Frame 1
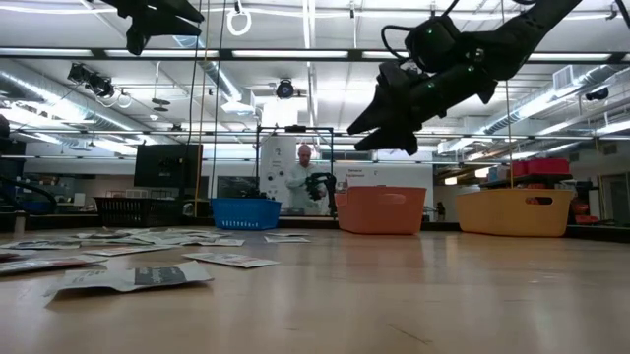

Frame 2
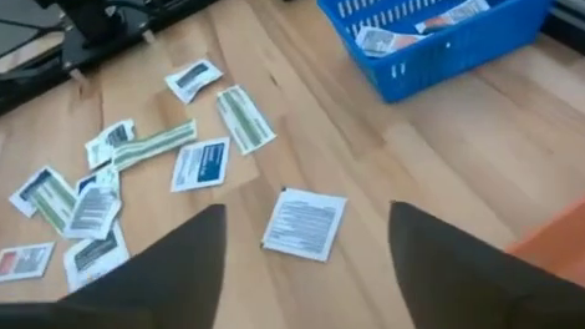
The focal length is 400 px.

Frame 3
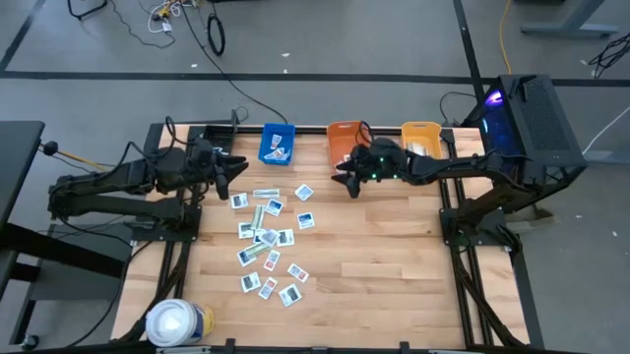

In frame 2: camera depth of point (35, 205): 37.7 cm
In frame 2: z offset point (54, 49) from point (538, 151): 27.2 cm
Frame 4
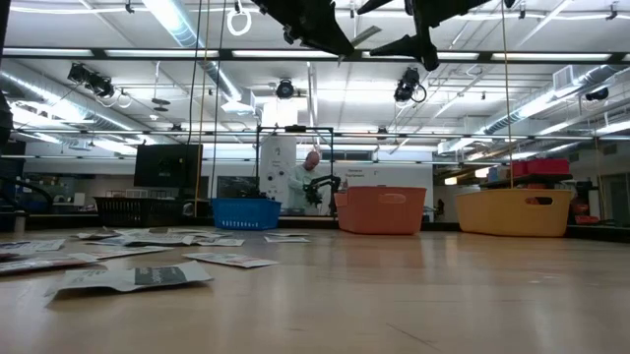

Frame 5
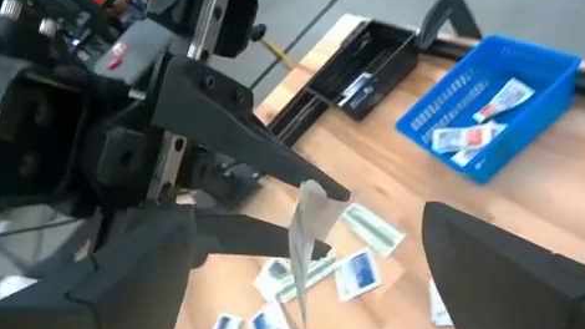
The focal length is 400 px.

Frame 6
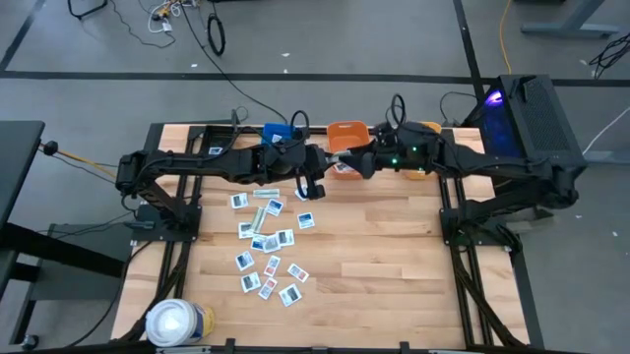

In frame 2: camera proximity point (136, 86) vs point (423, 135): Point (423, 135)
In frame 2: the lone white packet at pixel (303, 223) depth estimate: 28.2 cm
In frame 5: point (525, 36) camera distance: 160.3 cm
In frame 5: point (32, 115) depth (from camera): 13.1 cm
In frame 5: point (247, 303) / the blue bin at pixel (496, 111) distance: 38.6 cm
